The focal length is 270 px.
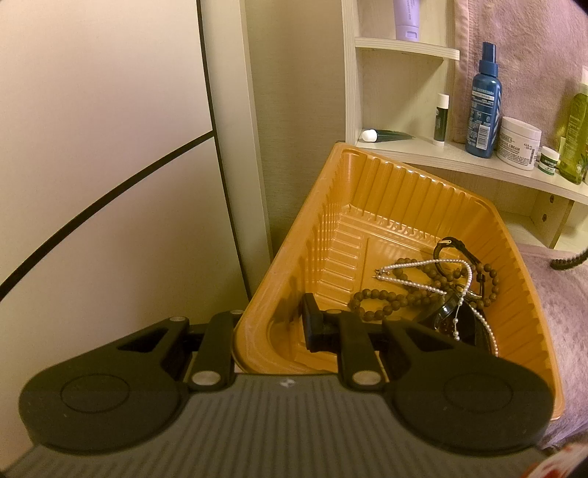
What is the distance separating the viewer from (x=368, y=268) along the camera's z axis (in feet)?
0.817

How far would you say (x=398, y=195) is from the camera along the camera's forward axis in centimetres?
30.3

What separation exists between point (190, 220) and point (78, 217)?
0.623 ft

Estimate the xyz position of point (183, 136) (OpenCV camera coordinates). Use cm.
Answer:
(-14.7, -13.8, 34.9)

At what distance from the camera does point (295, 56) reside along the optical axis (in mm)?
351

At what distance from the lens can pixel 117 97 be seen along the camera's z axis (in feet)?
0.756

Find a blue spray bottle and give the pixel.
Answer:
(483,107)

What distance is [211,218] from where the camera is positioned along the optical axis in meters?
0.448

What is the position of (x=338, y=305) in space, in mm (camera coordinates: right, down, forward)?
(40, 55, 210)

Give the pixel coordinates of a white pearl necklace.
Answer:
[429, 262]

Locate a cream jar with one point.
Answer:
[517,141]

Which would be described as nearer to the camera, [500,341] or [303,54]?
[500,341]

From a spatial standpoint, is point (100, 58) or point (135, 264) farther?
point (135, 264)

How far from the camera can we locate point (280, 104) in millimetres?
407

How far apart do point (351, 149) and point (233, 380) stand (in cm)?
28.1

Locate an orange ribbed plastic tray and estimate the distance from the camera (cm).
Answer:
[353, 206], 32.3 cm

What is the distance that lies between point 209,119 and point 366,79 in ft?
0.800

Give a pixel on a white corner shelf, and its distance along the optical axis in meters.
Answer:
[459, 161], 0.277 meters

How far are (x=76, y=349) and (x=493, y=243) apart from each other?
18.22 inches

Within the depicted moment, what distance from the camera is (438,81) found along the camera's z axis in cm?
30.2

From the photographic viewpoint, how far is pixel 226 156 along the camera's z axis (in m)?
0.440

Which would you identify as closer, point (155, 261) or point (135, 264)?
point (135, 264)

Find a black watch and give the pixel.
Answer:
(457, 244)
